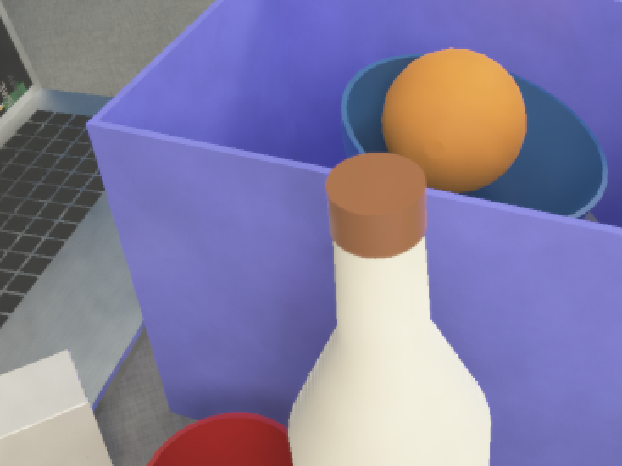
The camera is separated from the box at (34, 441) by 51.8 centimeters.
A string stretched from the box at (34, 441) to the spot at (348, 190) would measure 31.0 centimeters.
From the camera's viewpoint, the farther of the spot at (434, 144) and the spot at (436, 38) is the spot at (436, 38).
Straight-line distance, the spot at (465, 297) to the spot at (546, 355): 4.8 centimeters.
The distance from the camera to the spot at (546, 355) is 43.3 centimeters.
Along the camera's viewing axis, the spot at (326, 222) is 43.7 centimeters out.
